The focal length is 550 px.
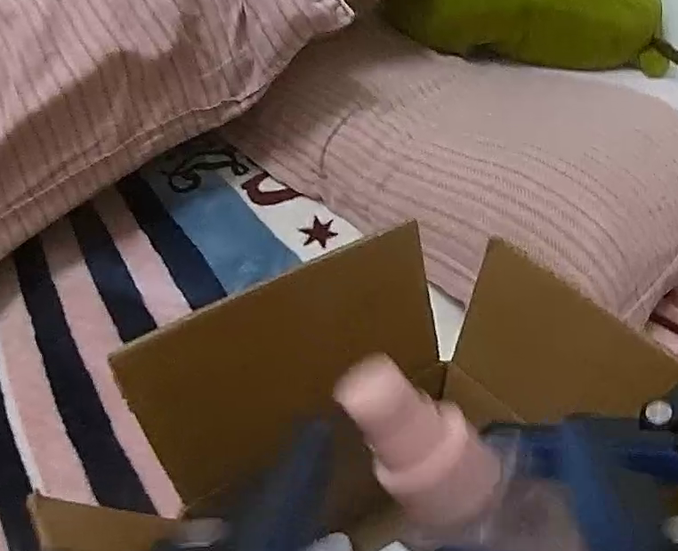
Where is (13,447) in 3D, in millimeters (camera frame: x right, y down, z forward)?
(-231, 113, 316)

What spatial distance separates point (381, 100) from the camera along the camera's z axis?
0.510m

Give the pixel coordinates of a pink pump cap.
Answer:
(414, 449)

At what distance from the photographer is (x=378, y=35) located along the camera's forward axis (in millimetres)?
628

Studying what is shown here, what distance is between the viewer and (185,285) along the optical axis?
0.435 m

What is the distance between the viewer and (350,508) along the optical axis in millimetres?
267

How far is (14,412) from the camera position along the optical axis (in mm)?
338

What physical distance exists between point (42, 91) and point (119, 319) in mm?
197

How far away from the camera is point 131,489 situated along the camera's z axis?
0.301 m

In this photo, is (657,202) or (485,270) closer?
(485,270)

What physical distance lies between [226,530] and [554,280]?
0.145 meters

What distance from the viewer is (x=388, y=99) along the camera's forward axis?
51.0 centimetres

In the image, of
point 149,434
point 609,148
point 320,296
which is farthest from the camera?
point 609,148

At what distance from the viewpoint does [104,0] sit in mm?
409

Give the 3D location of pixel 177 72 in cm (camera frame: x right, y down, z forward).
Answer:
(-14.9, -17.7, 44.8)

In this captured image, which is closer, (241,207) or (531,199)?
(531,199)

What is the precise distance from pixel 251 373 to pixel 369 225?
0.957 ft

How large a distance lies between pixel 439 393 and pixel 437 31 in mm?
480
